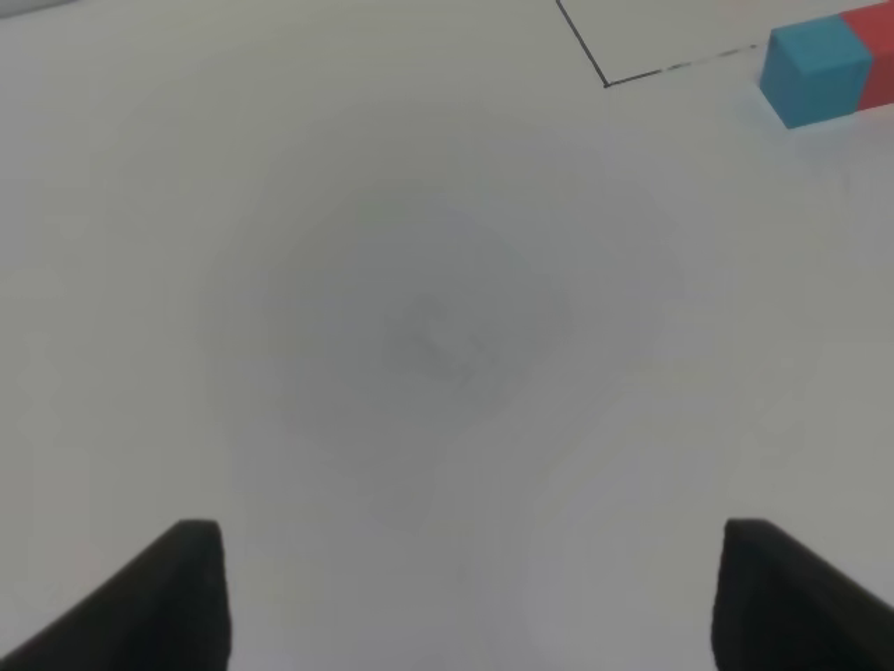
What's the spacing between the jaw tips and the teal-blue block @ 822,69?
383 mm in a straight line.
